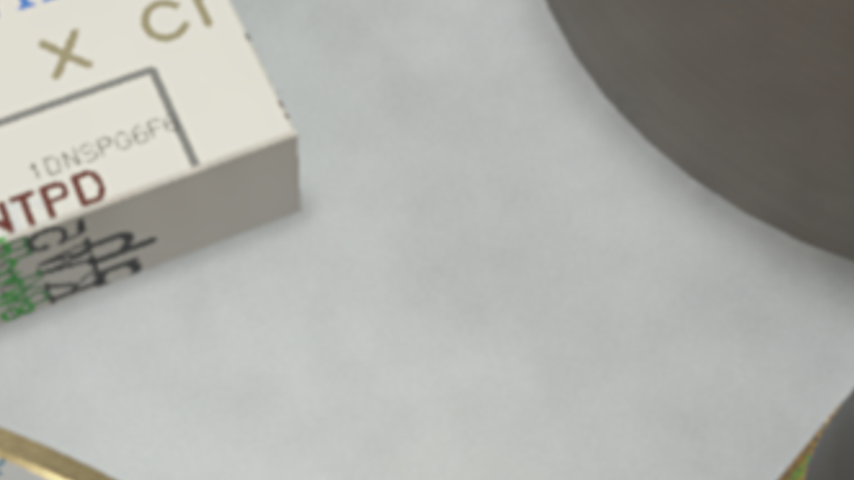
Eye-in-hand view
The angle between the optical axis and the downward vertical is 28°.
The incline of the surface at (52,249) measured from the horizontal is 90°.
